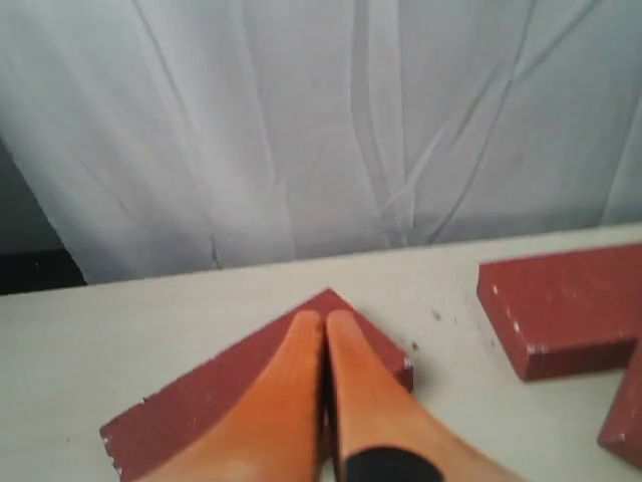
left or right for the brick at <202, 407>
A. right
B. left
B

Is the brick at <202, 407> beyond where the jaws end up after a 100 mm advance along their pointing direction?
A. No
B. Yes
B

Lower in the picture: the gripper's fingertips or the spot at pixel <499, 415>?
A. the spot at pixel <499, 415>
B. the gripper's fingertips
A

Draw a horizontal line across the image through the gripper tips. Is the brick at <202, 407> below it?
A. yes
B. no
A

